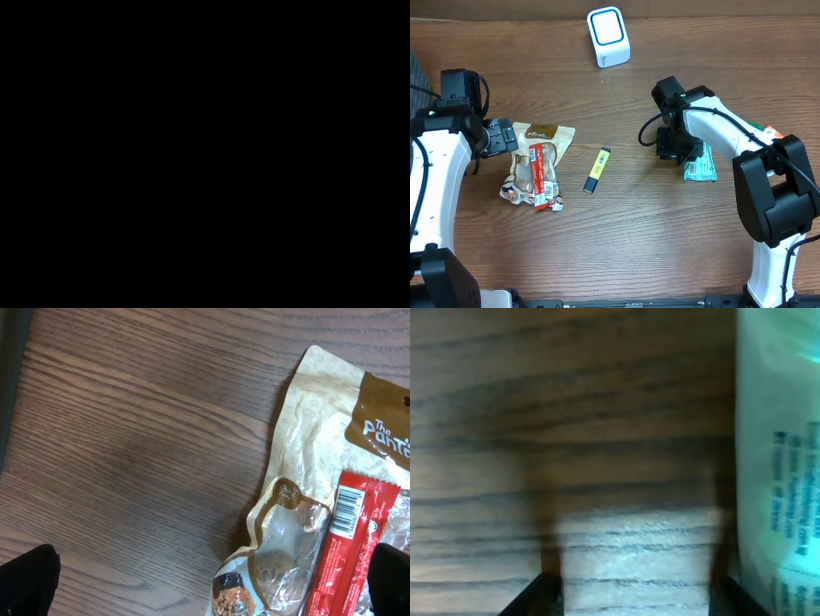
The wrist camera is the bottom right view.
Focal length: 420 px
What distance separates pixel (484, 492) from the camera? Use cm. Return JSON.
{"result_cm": 8.8}

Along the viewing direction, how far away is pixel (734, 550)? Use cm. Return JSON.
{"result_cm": 9.3}

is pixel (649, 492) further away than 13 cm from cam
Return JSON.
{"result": false}

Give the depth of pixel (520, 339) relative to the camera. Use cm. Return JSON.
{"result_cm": 7.3}

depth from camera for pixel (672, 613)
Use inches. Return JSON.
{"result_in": 4.0}

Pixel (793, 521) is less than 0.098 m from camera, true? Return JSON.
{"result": true}

